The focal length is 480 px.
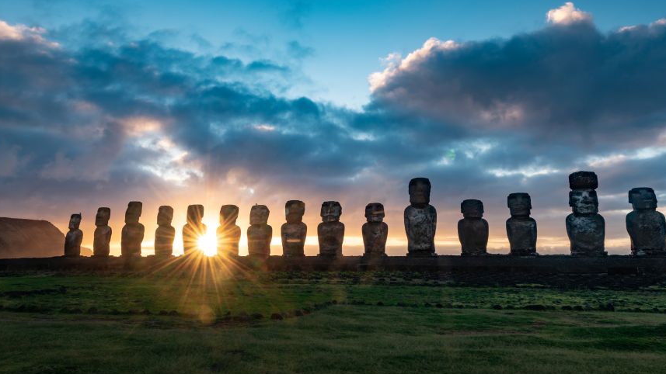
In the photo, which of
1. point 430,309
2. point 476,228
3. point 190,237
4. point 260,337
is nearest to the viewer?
point 260,337

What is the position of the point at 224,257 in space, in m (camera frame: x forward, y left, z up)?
(21.96, 4.93, -3.25)

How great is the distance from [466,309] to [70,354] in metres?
5.45

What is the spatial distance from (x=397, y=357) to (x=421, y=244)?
15645 millimetres

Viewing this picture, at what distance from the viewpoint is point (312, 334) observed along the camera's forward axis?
4.97 m

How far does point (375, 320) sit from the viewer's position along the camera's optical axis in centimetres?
601

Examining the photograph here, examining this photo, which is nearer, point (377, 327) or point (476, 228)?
point (377, 327)

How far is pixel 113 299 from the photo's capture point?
8.27 meters

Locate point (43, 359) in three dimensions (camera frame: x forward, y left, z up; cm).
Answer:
(382, 232, -138)

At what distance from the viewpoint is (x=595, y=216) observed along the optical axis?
710 inches

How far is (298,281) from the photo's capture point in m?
13.9

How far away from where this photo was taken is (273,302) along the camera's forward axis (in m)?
7.88

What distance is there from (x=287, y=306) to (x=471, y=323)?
9.16ft

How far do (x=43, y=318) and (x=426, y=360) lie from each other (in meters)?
4.92

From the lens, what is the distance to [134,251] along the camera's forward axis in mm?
24775

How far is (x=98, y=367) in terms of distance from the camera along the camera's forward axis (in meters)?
3.60

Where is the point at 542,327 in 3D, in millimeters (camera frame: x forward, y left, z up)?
(5747, -2492, -1669)

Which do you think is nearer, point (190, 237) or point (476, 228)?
point (476, 228)

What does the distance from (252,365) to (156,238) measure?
872 inches

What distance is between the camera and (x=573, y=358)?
12.9 feet

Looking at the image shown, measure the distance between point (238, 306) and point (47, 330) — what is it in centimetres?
281

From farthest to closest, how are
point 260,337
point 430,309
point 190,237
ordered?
1. point 190,237
2. point 430,309
3. point 260,337

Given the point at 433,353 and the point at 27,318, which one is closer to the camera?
the point at 433,353
